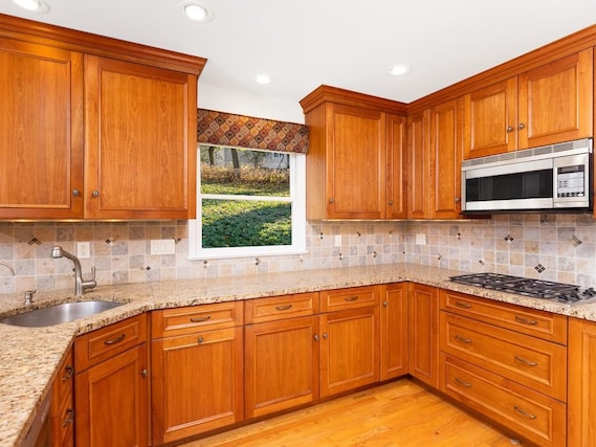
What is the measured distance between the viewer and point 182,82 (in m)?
2.15

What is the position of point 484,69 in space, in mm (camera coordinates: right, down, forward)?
(1287, -1063, 2360)

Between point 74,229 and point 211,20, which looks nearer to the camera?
point 211,20

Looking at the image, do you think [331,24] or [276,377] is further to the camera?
[276,377]

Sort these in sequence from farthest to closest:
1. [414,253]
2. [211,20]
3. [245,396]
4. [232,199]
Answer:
[414,253] > [232,199] > [245,396] > [211,20]

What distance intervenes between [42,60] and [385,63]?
2.00 meters

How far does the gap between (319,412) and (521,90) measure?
2.54 metres

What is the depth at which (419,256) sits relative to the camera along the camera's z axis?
134 inches

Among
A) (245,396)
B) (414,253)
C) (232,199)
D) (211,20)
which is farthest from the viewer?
(414,253)

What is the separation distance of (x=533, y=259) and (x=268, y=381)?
2.08m

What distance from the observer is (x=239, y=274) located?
2704 millimetres

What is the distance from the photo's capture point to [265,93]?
2.76 meters

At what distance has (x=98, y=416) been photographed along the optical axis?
159 centimetres

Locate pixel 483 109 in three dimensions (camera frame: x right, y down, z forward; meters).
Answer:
(1.33, -0.82, 2.45)

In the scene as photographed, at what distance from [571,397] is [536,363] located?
0.20m

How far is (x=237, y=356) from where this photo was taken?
6.89 ft

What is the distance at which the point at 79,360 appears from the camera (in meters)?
1.47

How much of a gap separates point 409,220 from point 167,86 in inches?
93.7

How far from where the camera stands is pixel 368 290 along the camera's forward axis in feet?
8.45

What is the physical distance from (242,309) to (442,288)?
4.73 ft

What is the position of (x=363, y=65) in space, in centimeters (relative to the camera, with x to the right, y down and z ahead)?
(44, -106, 228)

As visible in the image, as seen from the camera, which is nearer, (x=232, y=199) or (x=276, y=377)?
(x=276, y=377)

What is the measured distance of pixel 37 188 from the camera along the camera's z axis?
5.89ft
